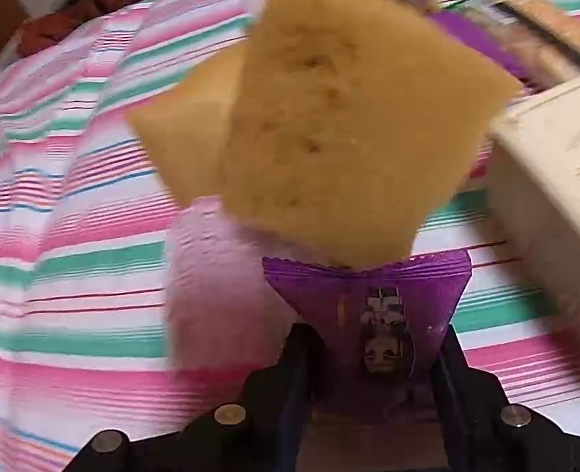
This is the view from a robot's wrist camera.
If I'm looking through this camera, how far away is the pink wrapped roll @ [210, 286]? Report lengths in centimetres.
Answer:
14.6
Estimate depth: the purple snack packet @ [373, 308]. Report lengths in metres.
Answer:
0.103
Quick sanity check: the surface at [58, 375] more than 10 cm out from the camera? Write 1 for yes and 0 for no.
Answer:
1
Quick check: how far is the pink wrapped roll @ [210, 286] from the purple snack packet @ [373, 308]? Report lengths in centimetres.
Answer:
6.5
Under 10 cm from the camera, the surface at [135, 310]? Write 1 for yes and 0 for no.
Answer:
0
